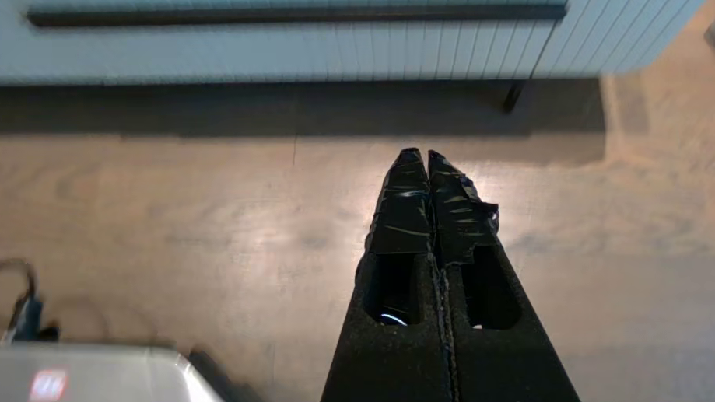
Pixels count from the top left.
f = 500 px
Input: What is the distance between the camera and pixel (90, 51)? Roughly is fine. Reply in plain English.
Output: Relative to the camera, pixel (90, 51) sits at a depth of 25 inches.
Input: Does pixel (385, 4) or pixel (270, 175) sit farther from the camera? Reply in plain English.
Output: As for pixel (385, 4) and pixel (270, 175), the farther away is pixel (270, 175).
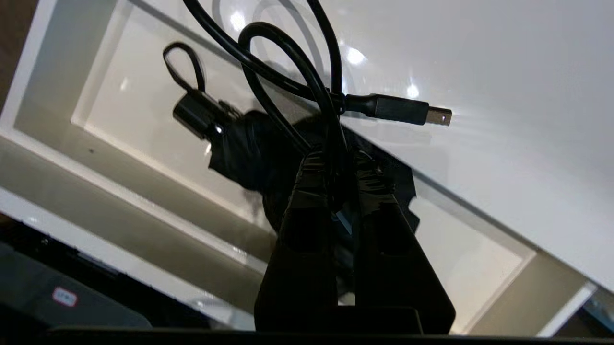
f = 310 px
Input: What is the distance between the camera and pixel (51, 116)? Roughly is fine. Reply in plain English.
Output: Relative to the camera, pixel (51, 116) sits at a depth of 12 inches.
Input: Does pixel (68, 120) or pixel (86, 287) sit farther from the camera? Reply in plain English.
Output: As for pixel (68, 120) and pixel (86, 287), the farther away is pixel (86, 287).
